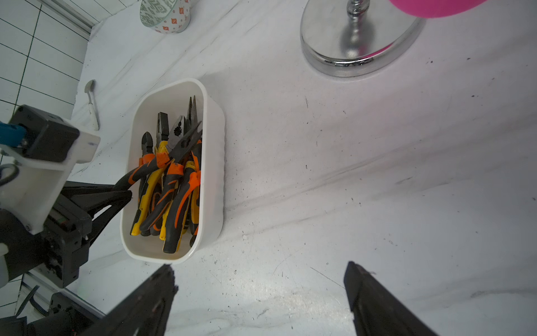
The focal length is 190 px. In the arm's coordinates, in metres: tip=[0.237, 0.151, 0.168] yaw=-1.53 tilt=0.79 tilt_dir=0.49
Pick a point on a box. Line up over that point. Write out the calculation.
Box: pixel (214, 175)
Going straight down, the gripper lands at: (311, 240)
Gap right in the image ≈ -0.124 m
Gap up in the image ≈ 0.078 m
Image right, in the arm's axes = (cos(yaw), sin(yaw)) = (cos(-1.53), sin(-1.53)) = (0.041, -0.999)
Image up, in the arm's axes = (-sin(yaw), cos(yaw)) = (0.999, 0.041)
Move = gap right × image right + gap up × image up = -0.124 × (0.041, -0.999) + 0.078 × (0.999, 0.041) = (0.073, 0.127) m
Goal = tip + move = (0.237, 0.151) + (0.073, 0.127) = (0.310, 0.278) m
Distance to move = √(0.073² + 0.127²) = 0.146 m
Lined up already (within 0.02 m)? 0.146 ≥ 0.02, so no
